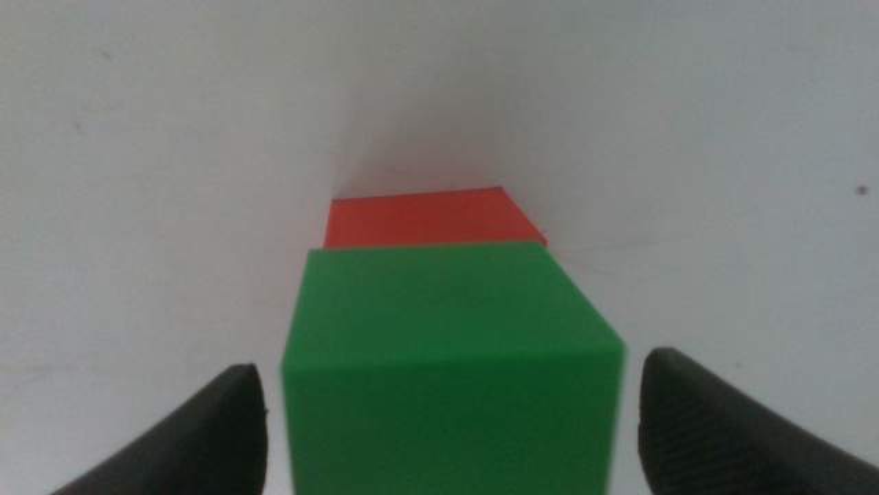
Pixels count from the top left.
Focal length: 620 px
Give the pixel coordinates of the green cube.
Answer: [451, 365]
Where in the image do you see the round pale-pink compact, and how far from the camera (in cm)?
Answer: This photo doesn't show any round pale-pink compact.
